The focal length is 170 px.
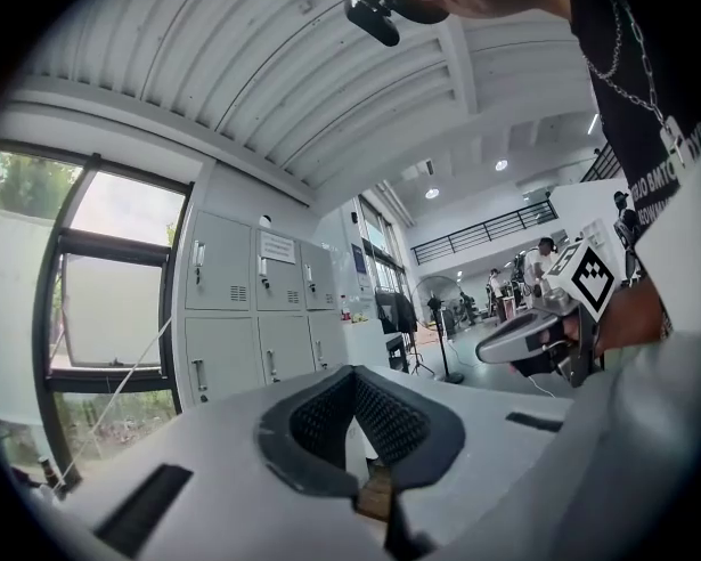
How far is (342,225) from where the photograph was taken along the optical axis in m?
2.554

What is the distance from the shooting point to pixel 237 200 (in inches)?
47.88

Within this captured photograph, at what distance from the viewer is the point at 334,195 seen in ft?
6.043

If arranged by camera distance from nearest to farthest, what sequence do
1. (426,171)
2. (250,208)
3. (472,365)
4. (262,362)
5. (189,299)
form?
(189,299), (262,362), (250,208), (472,365), (426,171)

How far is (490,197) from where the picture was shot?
17.013 ft

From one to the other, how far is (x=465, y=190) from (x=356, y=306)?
690.9cm

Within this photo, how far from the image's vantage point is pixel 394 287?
4.574 meters

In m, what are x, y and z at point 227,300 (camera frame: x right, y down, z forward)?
(-0.493, 0.079, 0.602)

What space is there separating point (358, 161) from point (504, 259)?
22.417 feet

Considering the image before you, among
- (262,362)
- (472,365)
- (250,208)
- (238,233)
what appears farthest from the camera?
(472,365)

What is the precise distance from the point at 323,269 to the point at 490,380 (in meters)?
2.191

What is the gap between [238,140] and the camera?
44.73 inches

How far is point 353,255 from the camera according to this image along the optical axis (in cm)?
253.8

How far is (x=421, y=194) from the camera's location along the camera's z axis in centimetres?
600.7

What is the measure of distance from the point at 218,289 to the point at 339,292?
32.91 inches

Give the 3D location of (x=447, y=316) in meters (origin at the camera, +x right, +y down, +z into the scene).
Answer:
(2.908, 1.074, 4.710)

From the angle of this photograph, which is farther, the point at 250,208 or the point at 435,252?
the point at 435,252

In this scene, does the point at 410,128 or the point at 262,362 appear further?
the point at 410,128

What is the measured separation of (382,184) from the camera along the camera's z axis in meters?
4.878

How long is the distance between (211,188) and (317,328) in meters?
1.336

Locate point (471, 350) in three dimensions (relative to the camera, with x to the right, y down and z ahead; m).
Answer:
(2.324, 1.344, 2.773)

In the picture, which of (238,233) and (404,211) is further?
(404,211)

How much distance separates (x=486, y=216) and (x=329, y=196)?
6.518 m
